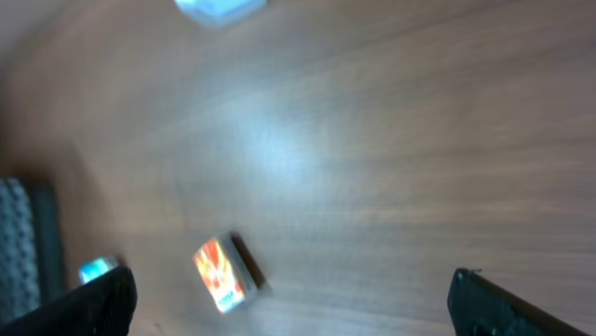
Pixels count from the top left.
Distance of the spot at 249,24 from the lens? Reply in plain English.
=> That's 35.4 centimetres.
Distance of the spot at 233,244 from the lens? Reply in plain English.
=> That's 38.0 centimetres.
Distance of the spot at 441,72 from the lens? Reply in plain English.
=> That's 25.8 centimetres.
